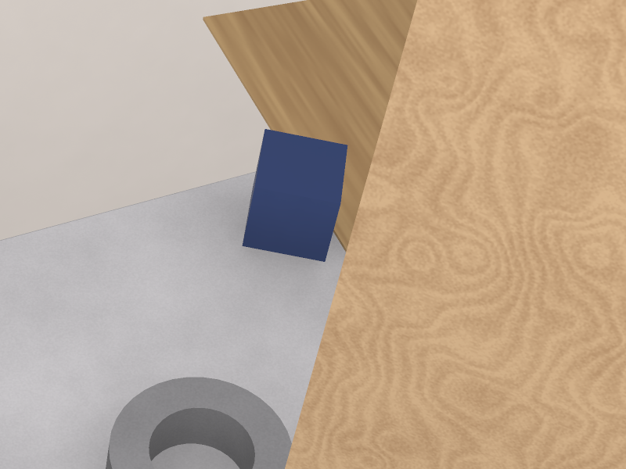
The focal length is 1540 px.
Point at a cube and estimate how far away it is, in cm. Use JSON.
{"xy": [296, 195], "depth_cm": 52.6}
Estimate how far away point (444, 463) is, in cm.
32.4
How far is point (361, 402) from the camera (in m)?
0.32
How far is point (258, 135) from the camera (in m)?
1.10
